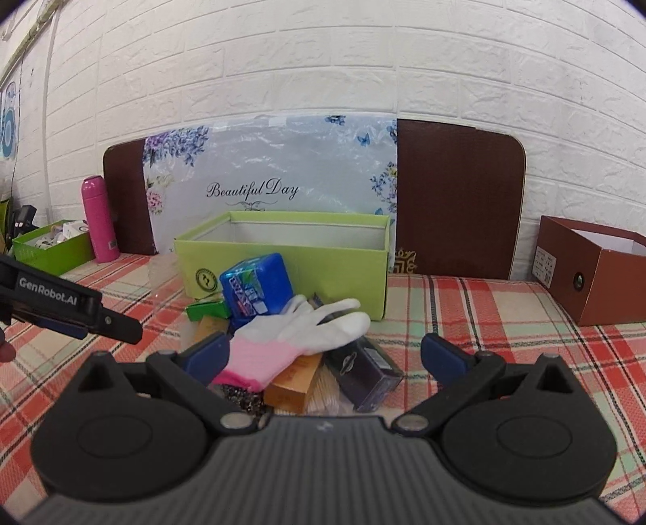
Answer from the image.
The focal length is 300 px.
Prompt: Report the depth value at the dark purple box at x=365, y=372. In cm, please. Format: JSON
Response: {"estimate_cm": 22.7}

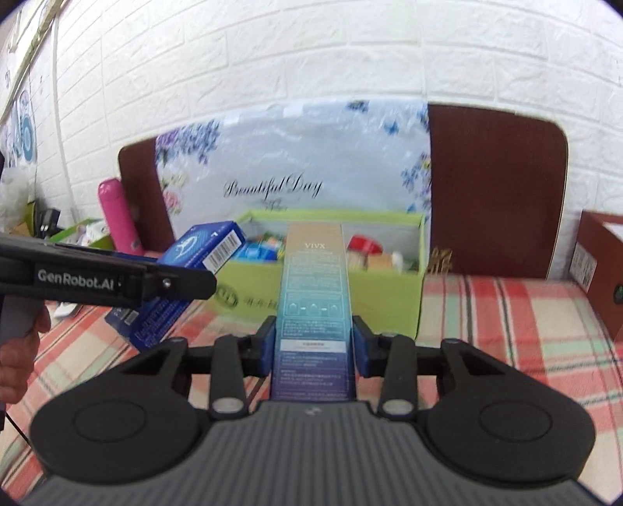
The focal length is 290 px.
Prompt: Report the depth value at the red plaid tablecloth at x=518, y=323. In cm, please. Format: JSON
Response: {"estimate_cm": 27.2}

